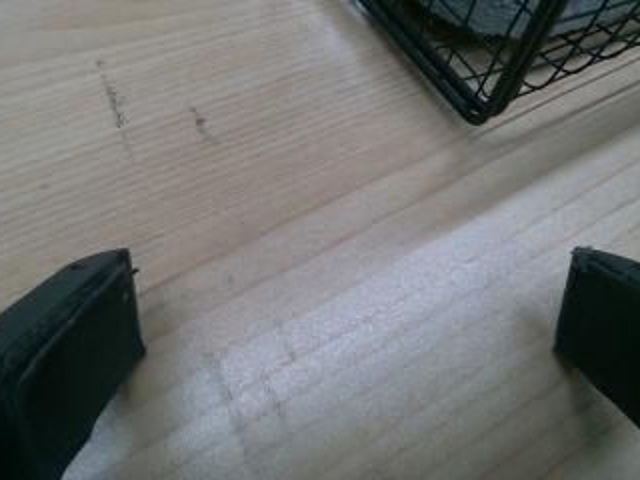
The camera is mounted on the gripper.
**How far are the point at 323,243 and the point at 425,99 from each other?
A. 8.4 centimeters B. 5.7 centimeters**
B

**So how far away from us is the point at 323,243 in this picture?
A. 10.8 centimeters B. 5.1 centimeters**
A

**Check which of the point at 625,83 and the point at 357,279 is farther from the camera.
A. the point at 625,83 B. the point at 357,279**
A

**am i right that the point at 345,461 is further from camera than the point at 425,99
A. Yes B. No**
B

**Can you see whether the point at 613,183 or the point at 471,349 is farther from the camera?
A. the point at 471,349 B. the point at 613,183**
B

